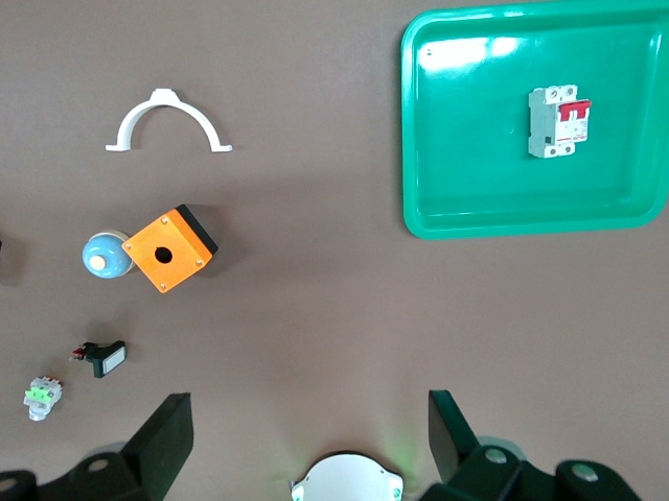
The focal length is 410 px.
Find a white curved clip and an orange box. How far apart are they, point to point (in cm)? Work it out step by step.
White curved clip: at (161, 96), depth ≈ 47.8 cm
Orange box: at (172, 247), depth ≈ 48.7 cm
Gap across the image ≈ 18.1 cm
Depth gap = 48.7 - 47.8 = 0.9 cm
Straight-line distance = √(gap across the image² + depth gap²) = √(18.1² + 0.9²) = 18.1 cm
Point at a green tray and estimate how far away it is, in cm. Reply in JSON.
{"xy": [473, 62], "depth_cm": 47.8}
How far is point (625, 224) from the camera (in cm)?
50.9
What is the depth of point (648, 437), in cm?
65.6
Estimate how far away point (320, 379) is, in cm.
62.0
